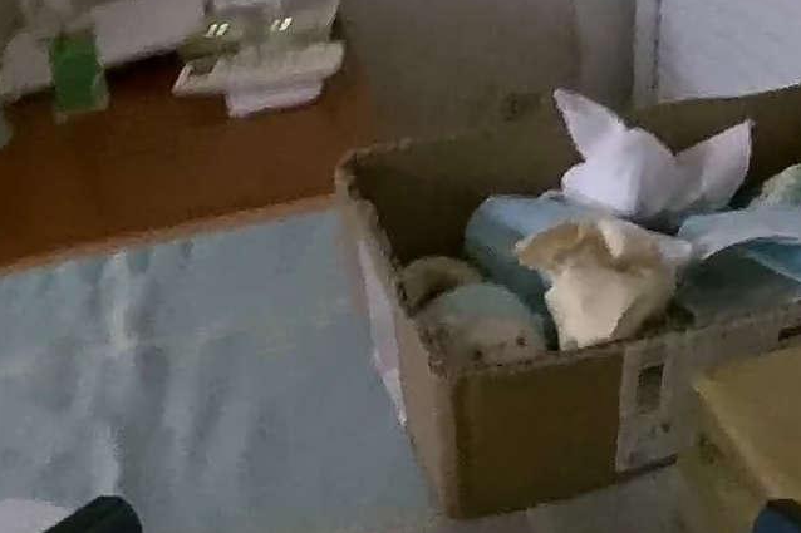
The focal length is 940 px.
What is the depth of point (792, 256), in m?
0.31
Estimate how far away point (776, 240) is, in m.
0.32
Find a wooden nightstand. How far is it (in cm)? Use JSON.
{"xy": [82, 184], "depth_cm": 63.9}
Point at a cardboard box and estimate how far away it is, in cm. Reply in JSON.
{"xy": [546, 410], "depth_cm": 28.0}
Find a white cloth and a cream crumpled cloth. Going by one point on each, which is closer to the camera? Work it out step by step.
White cloth: at (640, 166), depth ≈ 36.0 cm
Cream crumpled cloth: at (603, 279), depth ≈ 28.3 cm
Compare the depths: 28.3 < 36.0
Closer to the camera: cream crumpled cloth
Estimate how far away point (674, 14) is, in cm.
92.4
